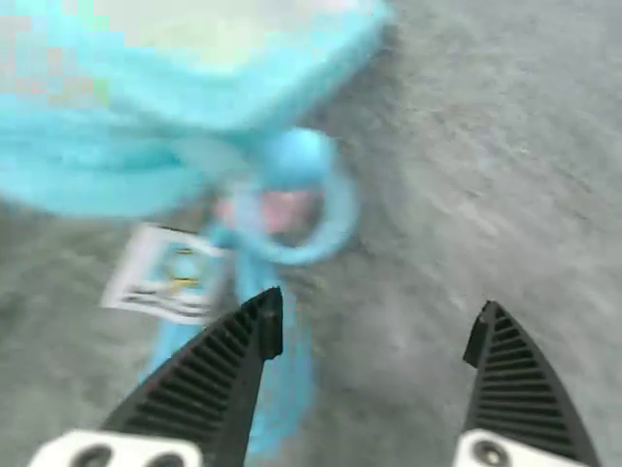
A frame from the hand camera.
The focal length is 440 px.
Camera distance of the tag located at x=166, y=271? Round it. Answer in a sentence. I'd estimate 17 centimetres.
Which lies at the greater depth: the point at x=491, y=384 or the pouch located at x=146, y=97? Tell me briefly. The pouch located at x=146, y=97, I'd say.
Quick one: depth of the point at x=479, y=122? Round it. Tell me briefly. 22 centimetres or so.
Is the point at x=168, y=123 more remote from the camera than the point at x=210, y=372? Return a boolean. True
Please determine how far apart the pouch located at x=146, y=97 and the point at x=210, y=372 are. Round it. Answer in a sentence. The distance is about 14 centimetres.
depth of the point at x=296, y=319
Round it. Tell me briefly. Depth: 17 centimetres.
